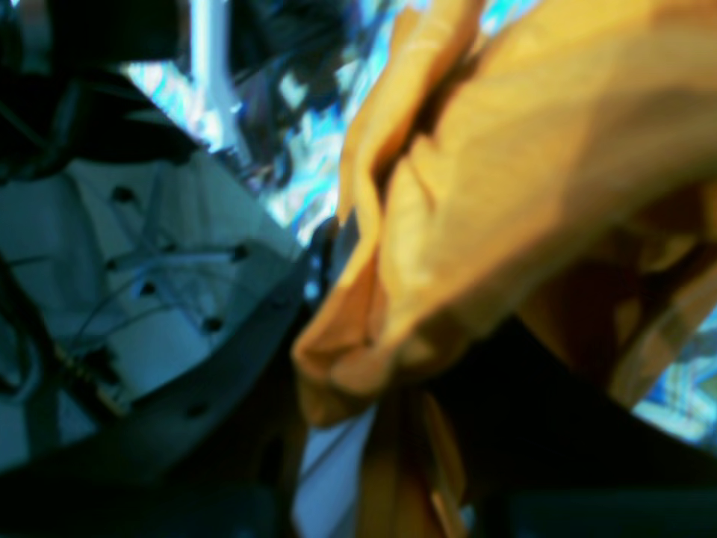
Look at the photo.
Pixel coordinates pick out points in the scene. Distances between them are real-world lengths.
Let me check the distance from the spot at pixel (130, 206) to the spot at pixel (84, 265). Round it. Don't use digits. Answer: Thirty-six centimetres
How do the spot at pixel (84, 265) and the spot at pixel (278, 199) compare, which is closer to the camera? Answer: The spot at pixel (278, 199)
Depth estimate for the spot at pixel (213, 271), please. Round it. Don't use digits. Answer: One hundred thirty-four centimetres
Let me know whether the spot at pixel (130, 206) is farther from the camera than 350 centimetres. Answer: No
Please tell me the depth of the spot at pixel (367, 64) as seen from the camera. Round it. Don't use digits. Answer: Twenty-three centimetres
